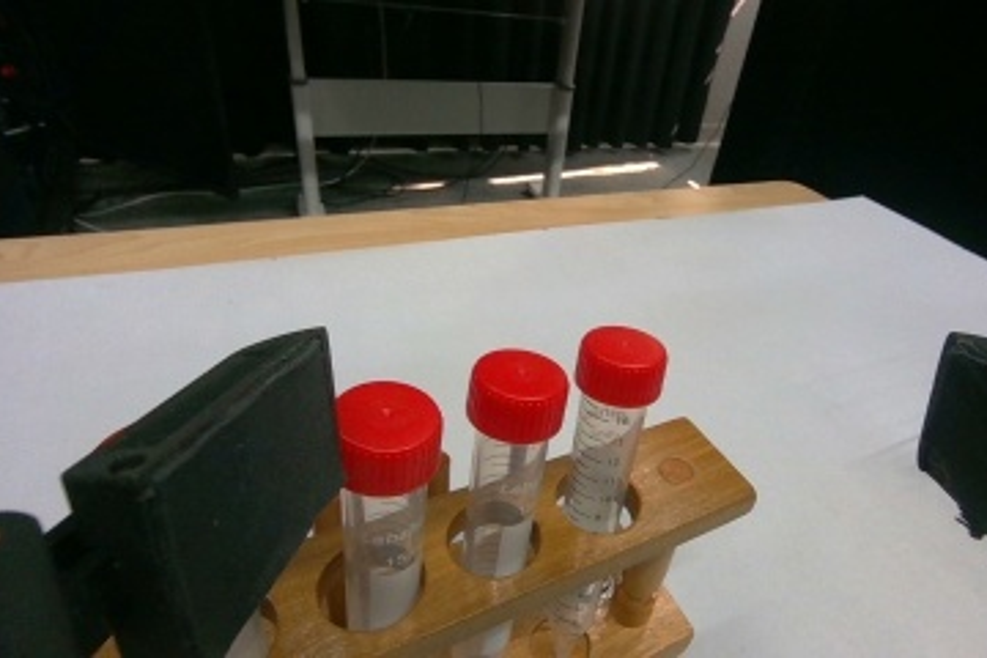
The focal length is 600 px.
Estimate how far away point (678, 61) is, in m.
2.432
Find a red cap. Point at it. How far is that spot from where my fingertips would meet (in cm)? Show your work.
Where the fingertips would meet: pixel (624, 369), depth ≈ 11.4 cm
Red cap: pixel (390, 415), depth ≈ 10.9 cm
Ahead = object depth − fingertip depth = 10.9 − 11.4 = -0.5 cm
Right of the fingertips ≈ -4.3 cm
Down from the fingertips ≈ 0.8 cm
Straight-line distance = √(ahead² + right² + down²) = √((-0.5)² + (-4.3)² + 0.8²) = 4.4 cm
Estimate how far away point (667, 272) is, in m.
0.452
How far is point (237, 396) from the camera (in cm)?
6.4
